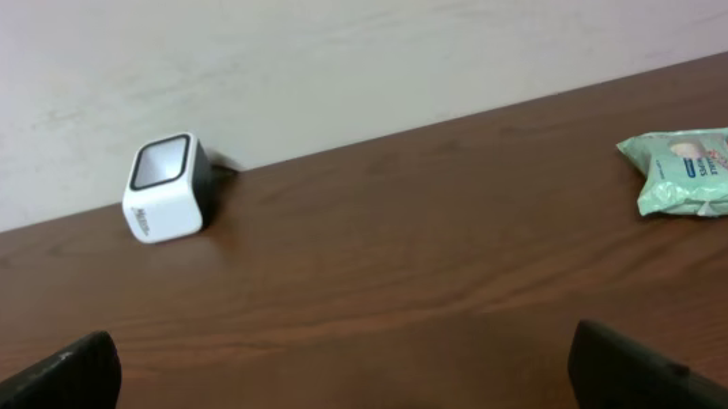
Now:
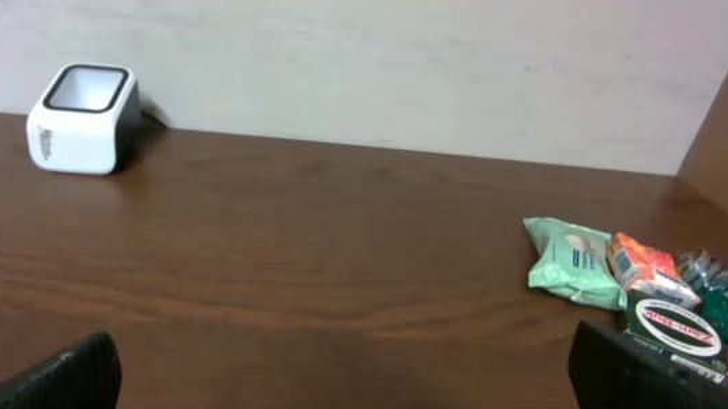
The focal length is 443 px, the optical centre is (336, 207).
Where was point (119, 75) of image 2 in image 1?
[182, 141]
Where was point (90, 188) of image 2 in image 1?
[188, 247]
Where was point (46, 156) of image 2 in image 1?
[146, 232]
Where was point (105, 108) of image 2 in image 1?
[179, 173]
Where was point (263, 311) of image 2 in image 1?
[366, 317]
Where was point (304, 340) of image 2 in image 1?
[412, 335]
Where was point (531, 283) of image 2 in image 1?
[643, 211]
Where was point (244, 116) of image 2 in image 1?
[301, 138]
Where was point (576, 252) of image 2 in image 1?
[688, 161]
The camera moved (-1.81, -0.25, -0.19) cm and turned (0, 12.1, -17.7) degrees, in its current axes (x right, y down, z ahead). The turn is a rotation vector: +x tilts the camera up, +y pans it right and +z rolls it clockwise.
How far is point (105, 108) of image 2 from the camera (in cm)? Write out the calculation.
In image 1: (179, 173)
Lens distortion: small
Without the rotation = (179, 173) rotated by (0, -12.1, 17.7) degrees = (86, 103)
Shift in x = 86 - 105 = -19 px
Pixels from centre = 86 - 336 = -250 px
Depth = (focal length * move right - pixels from centre * move ahead) / shift = (443 * (-1.81) - (-250) * (-0.19)) / (-19) = (-801.83 - 47.5) / (-19) = -849.33 / (-19) = 44.7 cm
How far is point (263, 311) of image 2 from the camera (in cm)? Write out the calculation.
In image 1: (366, 317)
Lens distortion: small
Without the rotation = (366, 317) rotated by (0, -12.1, 17.7) degrees = (238, 308)
Shift in x = 238 - 263 = -25 px
Pixels from centre = 238 - 336 = -98 px
Depth = (focal length * move right - pixels from centre * move ahead) / shift = (443 * (-1.81) - (-98) * (-0.19)) / (-25) = (-801.83 - 18.62) / (-25) = -820.45 / (-25) = 32.8 cm
